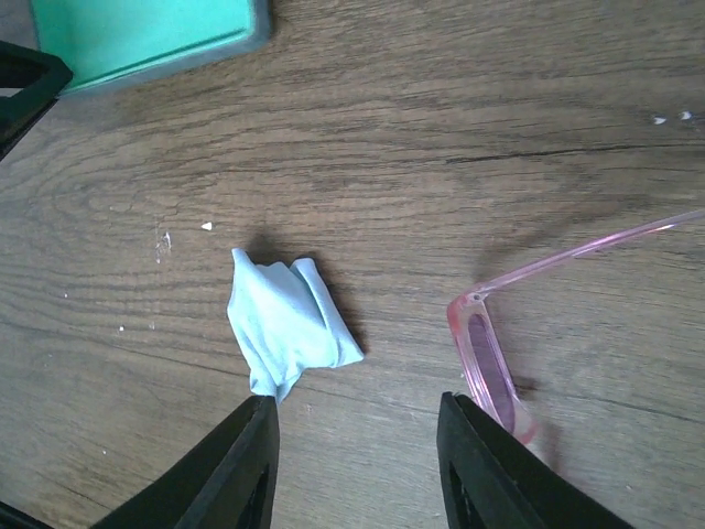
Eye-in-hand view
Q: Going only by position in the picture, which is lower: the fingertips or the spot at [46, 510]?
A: The spot at [46, 510].
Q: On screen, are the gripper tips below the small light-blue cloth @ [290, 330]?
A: Yes.
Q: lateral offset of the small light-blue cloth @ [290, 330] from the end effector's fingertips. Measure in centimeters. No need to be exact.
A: Left by 4 cm.
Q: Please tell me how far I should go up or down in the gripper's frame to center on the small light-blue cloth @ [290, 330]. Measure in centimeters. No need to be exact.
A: Down by 6 cm.
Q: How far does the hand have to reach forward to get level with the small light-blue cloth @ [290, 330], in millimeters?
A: About 122 mm.
